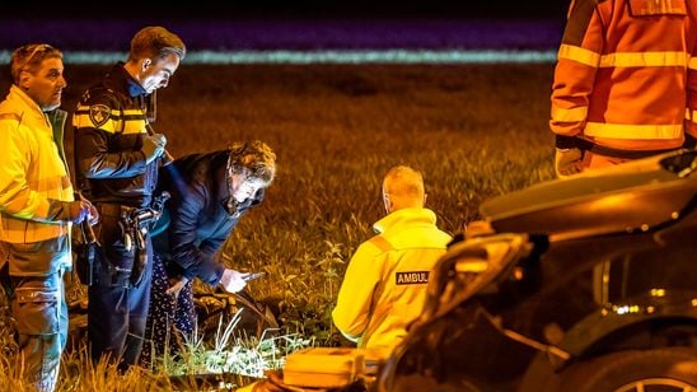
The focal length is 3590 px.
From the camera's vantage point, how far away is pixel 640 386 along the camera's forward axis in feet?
33.1

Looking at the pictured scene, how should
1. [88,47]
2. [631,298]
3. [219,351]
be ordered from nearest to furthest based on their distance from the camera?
[631,298] < [219,351] < [88,47]

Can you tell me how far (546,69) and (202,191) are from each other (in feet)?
131

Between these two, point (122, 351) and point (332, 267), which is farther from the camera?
point (332, 267)

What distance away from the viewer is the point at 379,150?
33470mm

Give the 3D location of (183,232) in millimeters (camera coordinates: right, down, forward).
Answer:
(-737, 162, 16089)

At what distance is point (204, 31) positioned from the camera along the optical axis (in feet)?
250

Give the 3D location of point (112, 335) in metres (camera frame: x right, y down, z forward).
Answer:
(-1.01, 0.60, 15.36)

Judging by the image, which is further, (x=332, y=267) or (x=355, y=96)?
(x=355, y=96)

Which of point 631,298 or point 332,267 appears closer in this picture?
point 631,298

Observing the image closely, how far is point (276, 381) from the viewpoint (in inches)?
507

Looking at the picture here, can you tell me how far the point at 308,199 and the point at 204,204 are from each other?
351 inches

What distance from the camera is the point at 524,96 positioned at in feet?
154

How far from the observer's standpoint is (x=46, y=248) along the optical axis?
14.2 metres

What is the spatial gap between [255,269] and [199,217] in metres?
3.45

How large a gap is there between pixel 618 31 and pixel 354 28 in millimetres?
65499

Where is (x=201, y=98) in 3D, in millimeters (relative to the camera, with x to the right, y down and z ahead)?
(-1843, -1221, 45097)

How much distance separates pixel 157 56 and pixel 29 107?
854mm

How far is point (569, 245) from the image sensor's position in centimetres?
1017

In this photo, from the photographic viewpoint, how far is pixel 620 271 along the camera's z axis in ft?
32.9

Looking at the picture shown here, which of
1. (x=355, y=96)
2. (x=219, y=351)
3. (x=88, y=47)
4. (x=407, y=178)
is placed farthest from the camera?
(x=88, y=47)

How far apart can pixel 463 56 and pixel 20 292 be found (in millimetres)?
48167

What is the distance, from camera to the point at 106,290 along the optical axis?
1526cm
